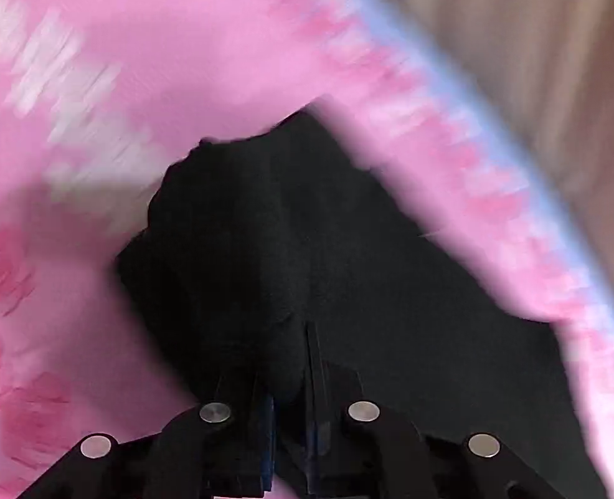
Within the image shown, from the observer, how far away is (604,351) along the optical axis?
0.476m

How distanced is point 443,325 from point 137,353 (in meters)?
0.187

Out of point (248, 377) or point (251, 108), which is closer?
point (248, 377)

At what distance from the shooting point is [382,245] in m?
0.235

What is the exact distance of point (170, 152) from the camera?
0.194 metres

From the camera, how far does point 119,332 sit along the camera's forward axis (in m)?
0.149

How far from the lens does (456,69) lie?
45.8 cm

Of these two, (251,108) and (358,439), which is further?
(251,108)

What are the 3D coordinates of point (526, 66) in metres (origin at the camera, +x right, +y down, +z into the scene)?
(0.275, -0.224, 0.380)

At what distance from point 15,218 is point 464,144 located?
1.359 feet

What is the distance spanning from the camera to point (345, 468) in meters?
0.066

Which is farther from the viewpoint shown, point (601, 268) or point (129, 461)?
point (601, 268)

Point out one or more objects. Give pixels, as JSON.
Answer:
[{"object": "black pants", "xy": [290, 259]}]

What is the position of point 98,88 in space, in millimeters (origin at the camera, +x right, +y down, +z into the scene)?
(-118, -92, 181)

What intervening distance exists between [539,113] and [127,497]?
0.546 metres

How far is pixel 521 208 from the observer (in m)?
0.422

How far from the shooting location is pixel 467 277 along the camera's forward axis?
0.913 feet

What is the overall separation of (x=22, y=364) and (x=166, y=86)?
173 millimetres
